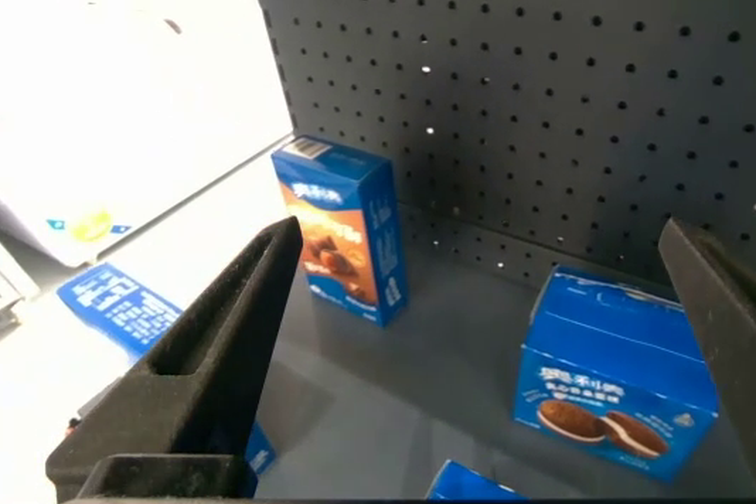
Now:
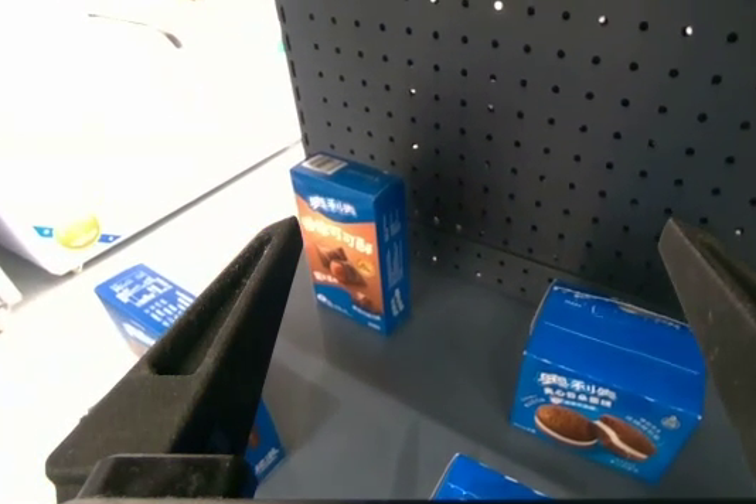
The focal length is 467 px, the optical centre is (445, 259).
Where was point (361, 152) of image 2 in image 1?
[351, 133]
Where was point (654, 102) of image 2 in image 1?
[663, 67]
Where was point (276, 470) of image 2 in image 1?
[268, 471]
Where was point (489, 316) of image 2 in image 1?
[490, 303]
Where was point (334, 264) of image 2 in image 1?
[324, 253]
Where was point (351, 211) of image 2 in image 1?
[336, 198]
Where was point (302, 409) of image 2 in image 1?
[294, 407]
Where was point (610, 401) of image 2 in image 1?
[618, 397]
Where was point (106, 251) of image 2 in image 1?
[117, 242]
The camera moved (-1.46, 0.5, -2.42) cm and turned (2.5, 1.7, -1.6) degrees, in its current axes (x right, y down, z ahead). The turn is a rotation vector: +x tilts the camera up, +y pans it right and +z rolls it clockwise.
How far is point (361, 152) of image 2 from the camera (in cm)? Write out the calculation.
Match in image 1: (351, 133)
Lens distortion: small
Corrected for the turn = (351, 133) rotated by (-2.5, -1.7, 1.6) degrees = (341, 151)
Shift in x = 341 - 361 = -20 px
Pixels from centre = 341 - 445 = -104 px
Depth = (focal length * move right - pixels from centre * move ahead) / shift = (467 * (-1.46) - (-104) * (-2.42)) / (-20) = (-681.82 - 251.68) / (-20) = -933.5 / (-20) = 46.7 cm
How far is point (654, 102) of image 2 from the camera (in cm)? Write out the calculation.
Match in image 1: (663, 67)
Lens distortion: small
Corrected for the turn = (663, 67) rotated by (-2.5, -1.7, 1.6) degrees = (648, 99)
Shift in x = 648 - 654 = -6 px, too small to triangulate
Depth ~ 31.3 cm
